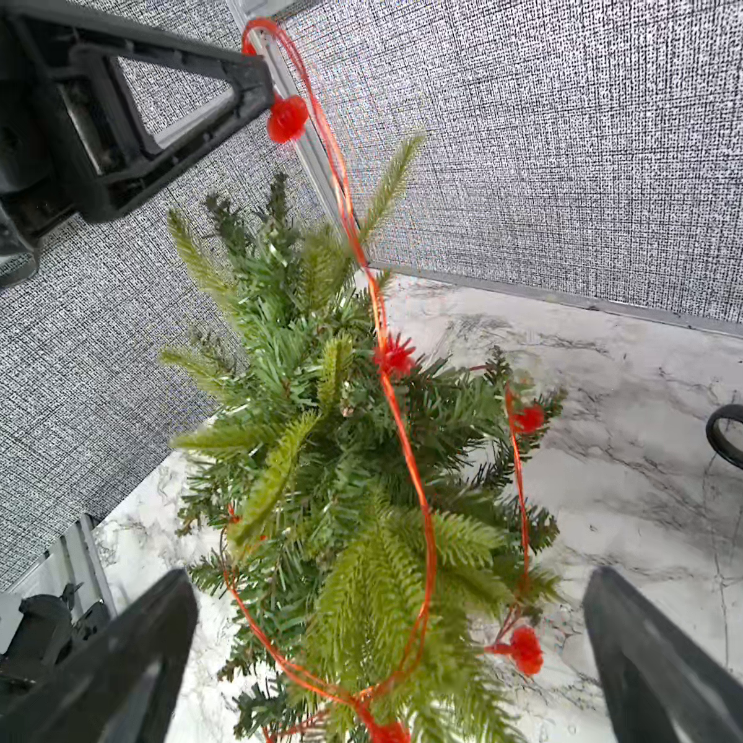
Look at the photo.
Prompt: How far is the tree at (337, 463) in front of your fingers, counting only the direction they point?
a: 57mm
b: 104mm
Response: b: 104mm

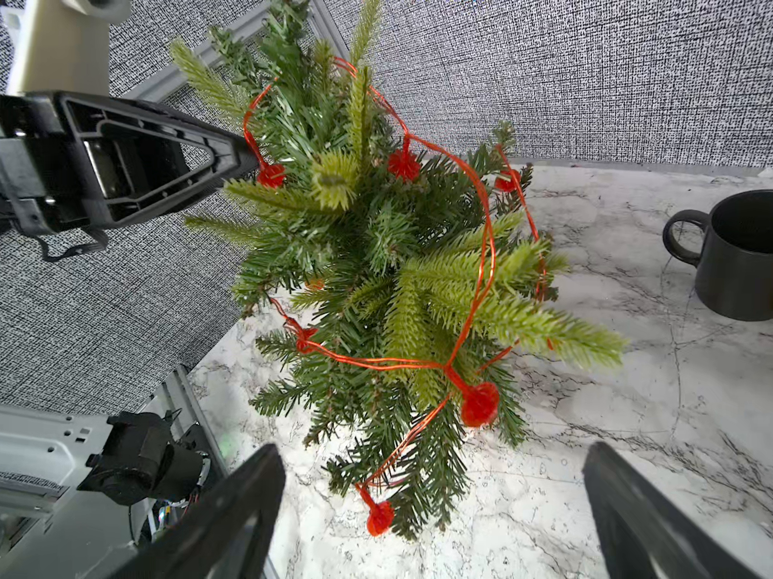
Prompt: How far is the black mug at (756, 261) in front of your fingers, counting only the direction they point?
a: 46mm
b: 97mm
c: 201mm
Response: c: 201mm

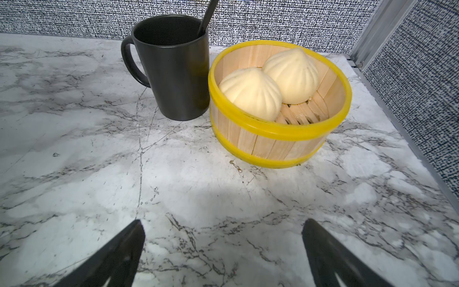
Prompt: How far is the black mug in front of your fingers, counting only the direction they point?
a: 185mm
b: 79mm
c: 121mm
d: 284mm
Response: c: 121mm

